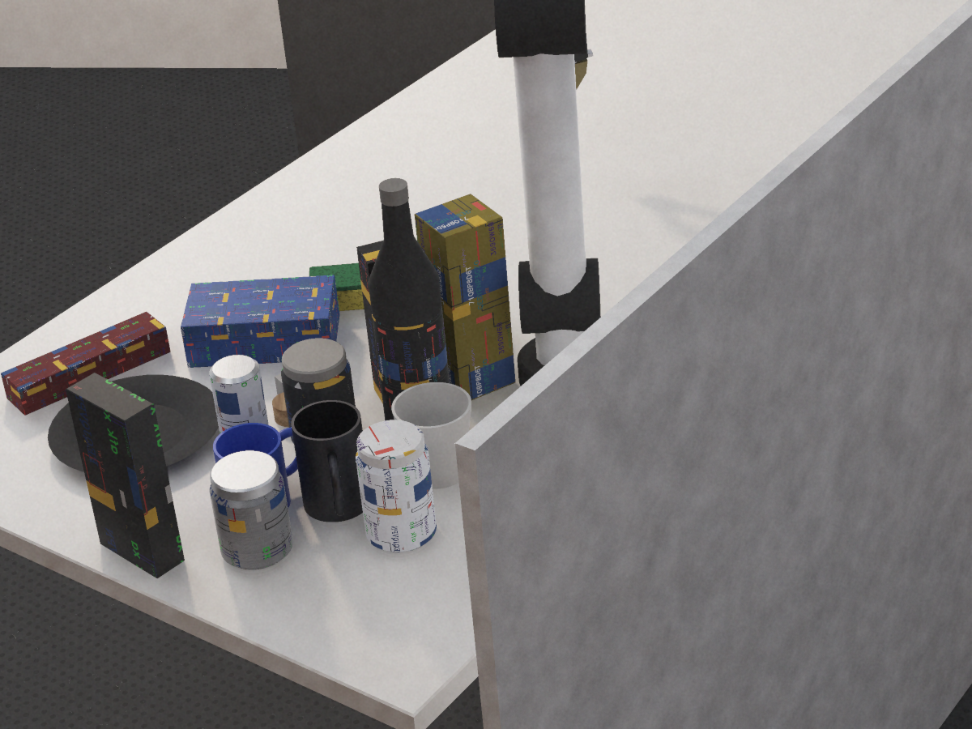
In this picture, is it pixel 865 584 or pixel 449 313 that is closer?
pixel 449 313

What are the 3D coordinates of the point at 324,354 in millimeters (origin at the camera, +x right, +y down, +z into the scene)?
(-175, -11, 2226)

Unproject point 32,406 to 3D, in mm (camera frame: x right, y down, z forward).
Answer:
(-521, 48, 2366)

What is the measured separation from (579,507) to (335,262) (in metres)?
0.87

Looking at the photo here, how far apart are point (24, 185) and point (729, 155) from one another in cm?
215.9

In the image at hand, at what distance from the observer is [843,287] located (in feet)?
7.13

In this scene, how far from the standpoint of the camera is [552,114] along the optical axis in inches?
82.42

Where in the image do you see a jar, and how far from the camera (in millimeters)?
(395,486), 2052 millimeters

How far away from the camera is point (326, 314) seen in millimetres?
2391

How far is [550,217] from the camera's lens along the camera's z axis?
7.143ft

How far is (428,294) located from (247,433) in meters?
0.24

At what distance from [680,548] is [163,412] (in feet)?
2.16

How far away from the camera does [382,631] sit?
6.579ft

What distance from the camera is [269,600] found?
2.06m

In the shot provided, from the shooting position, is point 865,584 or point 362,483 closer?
point 362,483

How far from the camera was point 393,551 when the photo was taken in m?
2.10

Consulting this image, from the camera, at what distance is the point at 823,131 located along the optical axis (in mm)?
2056

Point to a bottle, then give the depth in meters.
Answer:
[405,303], 2.167 meters

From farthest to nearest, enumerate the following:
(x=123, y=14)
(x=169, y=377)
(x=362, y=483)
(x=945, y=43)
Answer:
1. (x=123, y=14)
2. (x=169, y=377)
3. (x=945, y=43)
4. (x=362, y=483)
